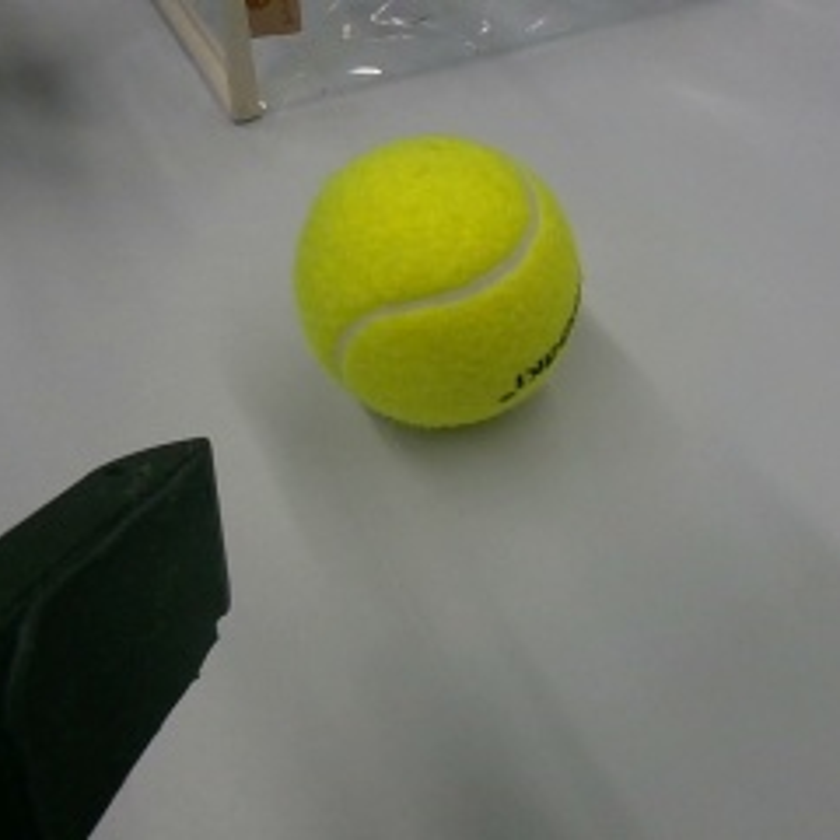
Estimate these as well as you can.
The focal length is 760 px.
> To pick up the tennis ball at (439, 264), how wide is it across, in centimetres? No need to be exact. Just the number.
6
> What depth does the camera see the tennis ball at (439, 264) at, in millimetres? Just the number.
150
